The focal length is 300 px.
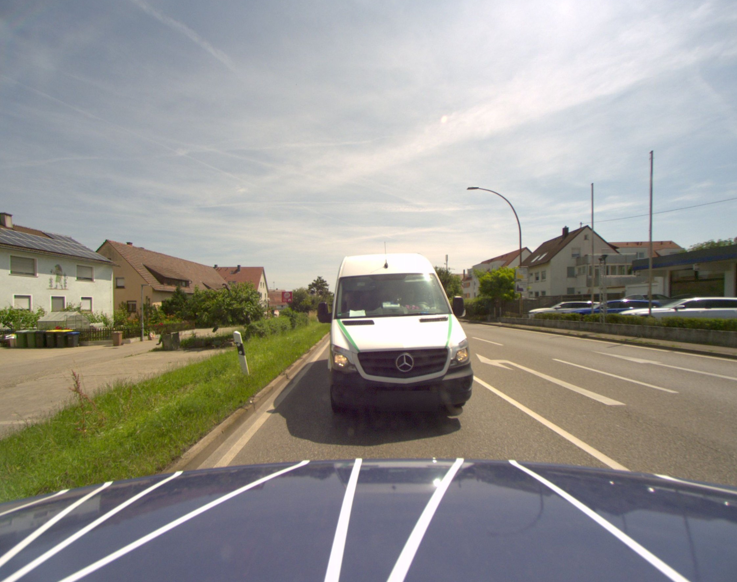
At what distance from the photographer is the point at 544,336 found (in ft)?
47.5

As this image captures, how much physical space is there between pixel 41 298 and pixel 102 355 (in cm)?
1344

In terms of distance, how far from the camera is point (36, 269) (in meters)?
22.0

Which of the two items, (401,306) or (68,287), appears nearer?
(401,306)

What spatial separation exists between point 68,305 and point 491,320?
3518 centimetres

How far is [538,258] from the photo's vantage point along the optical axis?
152 ft

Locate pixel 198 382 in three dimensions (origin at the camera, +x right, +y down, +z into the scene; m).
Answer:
(-4.12, 2.22, 6.99)

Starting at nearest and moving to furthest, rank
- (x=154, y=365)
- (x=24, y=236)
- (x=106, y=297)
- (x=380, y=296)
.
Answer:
(x=380, y=296), (x=154, y=365), (x=24, y=236), (x=106, y=297)

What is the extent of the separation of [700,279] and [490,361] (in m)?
22.4

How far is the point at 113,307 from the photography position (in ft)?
94.4

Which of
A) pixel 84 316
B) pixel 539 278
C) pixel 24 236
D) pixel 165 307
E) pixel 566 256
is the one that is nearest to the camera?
pixel 84 316

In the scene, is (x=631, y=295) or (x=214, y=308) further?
(x=631, y=295)

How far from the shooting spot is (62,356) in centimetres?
1533

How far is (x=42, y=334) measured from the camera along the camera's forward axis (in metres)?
17.5

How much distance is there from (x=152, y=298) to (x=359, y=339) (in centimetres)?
3976

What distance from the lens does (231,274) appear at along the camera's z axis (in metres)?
70.6

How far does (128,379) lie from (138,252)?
37.3m

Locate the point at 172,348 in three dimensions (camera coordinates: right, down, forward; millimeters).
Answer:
(-10545, 3125, 15601)

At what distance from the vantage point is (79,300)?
25.2 meters

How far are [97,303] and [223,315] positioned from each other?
819 inches

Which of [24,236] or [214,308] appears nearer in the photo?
[214,308]

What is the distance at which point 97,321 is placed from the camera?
83.7 feet

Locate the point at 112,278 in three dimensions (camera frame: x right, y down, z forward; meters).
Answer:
(-25.28, -1.12, 28.86)
